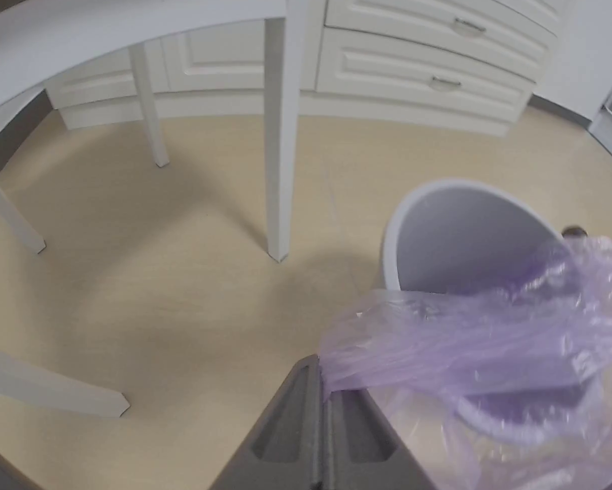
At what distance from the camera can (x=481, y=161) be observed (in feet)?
2.297

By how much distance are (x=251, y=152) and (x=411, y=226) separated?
485 mm

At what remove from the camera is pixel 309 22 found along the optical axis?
49.7 cm

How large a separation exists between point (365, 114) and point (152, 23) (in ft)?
2.495

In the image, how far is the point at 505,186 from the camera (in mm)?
641

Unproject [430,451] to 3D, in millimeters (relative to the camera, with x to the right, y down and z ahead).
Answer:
(166, 288, 282)

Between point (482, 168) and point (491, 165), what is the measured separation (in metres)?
0.055

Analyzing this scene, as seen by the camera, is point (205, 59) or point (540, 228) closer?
point (540, 228)

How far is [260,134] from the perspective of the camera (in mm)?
653

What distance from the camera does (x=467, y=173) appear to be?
0.646m

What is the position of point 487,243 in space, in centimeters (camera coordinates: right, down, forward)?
(21.2, 0.1, 26.4)

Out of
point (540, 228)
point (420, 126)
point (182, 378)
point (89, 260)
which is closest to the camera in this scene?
point (540, 228)

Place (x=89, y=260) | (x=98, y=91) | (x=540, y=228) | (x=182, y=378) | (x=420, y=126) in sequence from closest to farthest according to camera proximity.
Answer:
(x=540, y=228)
(x=182, y=378)
(x=89, y=260)
(x=98, y=91)
(x=420, y=126)

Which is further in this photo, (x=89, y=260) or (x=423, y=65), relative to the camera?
(x=423, y=65)

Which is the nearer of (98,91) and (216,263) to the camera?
(216,263)

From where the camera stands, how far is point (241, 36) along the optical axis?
0.509m

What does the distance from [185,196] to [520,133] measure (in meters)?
1.382

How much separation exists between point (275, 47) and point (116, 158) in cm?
59.1

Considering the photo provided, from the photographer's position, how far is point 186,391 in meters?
0.308

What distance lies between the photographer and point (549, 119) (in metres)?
1.179

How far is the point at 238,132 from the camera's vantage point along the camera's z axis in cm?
64.9

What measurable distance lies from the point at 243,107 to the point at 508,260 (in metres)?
0.731

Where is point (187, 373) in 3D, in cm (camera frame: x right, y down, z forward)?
(-16.1, 17.6, 32.1)
